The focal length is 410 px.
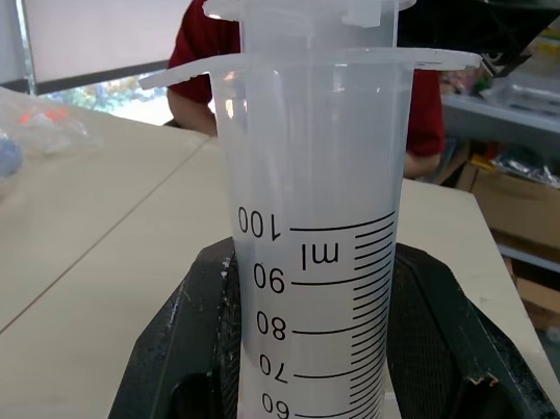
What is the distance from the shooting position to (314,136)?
2.63 inches

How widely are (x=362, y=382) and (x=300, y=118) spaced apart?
5.5cm

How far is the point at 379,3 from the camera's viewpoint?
0.224 feet

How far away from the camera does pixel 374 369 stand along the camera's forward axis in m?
0.09

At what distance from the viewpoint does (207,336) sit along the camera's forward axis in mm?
62

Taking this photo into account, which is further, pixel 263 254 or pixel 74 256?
pixel 74 256

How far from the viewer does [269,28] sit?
0.226ft

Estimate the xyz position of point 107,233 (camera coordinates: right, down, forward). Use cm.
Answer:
(-15.8, 2.2, 37.2)

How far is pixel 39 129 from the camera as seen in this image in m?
0.46

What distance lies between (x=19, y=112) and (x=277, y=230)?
505 millimetres

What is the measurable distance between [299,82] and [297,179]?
0.60 inches

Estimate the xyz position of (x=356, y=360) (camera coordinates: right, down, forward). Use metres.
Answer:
(0.015, 0.030, 0.080)

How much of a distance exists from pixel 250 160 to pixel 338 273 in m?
0.03

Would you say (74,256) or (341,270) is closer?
(341,270)

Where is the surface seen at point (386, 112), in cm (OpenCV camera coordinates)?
(1.8, -1.6, 7.0)

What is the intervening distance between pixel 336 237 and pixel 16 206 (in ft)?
1.30

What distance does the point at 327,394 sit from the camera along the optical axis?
81 millimetres

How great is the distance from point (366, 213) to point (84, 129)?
53.8 centimetres

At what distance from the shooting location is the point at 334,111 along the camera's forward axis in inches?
2.60

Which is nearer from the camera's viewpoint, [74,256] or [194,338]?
[194,338]

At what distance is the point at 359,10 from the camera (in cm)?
6.7
